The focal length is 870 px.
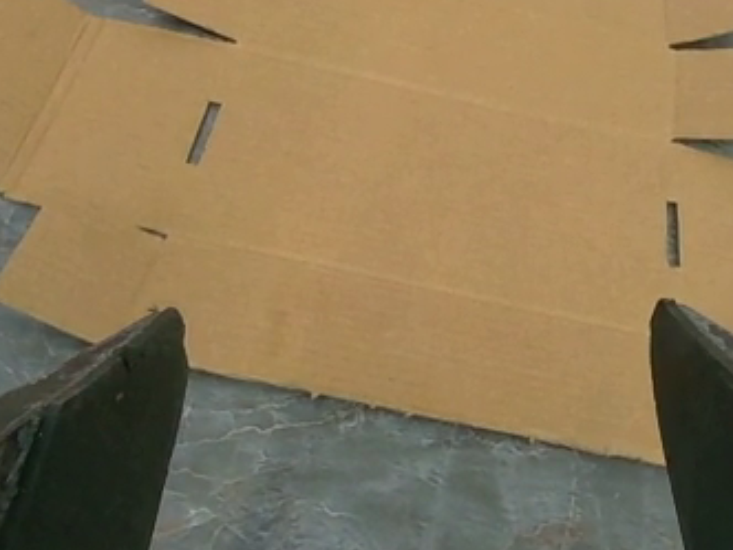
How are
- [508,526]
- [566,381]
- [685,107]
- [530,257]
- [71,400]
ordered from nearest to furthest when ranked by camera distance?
1. [71,400]
2. [508,526]
3. [566,381]
4. [530,257]
5. [685,107]

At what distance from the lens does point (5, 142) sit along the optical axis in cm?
29.8

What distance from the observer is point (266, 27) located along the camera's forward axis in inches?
13.49

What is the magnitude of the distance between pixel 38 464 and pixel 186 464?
0.16 meters

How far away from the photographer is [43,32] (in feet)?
1.04

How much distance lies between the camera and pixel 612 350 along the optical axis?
0.945 feet

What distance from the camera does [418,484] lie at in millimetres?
259

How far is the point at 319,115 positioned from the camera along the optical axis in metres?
0.33

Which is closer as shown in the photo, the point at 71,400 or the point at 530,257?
the point at 71,400

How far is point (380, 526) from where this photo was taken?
251 millimetres

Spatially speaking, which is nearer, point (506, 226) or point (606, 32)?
point (506, 226)

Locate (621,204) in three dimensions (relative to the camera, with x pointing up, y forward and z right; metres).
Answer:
(0.027, 0.320, 0.096)

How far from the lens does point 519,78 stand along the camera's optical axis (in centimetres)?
34.7

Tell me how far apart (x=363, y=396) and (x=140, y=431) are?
0.465 ft

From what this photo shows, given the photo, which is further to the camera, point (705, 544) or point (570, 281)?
point (570, 281)

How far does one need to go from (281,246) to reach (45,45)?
117 mm

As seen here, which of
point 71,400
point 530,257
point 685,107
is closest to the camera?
point 71,400

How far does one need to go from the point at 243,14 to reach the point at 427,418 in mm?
178

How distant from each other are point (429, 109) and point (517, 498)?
0.495ft

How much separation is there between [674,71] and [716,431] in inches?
11.01

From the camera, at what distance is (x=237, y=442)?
260 millimetres

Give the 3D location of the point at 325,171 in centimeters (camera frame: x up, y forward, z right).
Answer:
(3.8, 31.2, -1.4)

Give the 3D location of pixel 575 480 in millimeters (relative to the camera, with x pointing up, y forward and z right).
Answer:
(-62, 264, 64)
